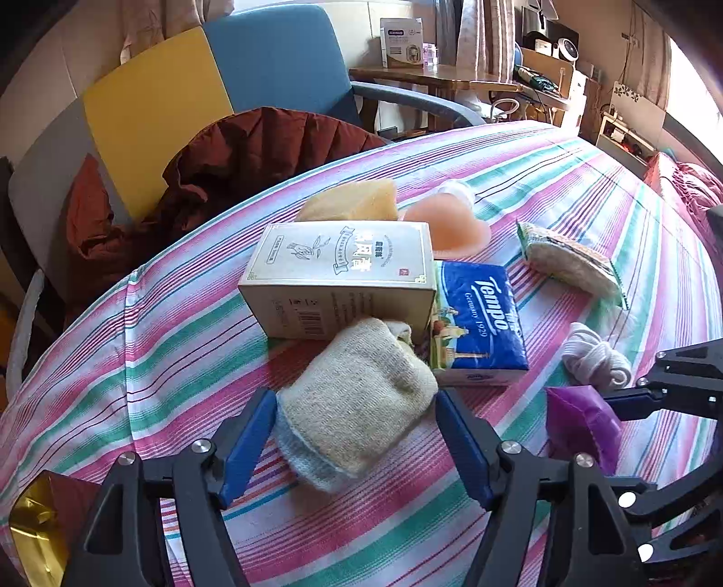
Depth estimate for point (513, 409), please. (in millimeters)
130 mm
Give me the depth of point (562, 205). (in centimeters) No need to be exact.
24 cm
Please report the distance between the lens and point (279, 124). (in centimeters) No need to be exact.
35 cm
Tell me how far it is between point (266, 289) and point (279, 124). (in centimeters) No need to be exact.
37 cm
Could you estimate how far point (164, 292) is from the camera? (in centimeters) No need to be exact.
21 cm
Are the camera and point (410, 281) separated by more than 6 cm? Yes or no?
yes
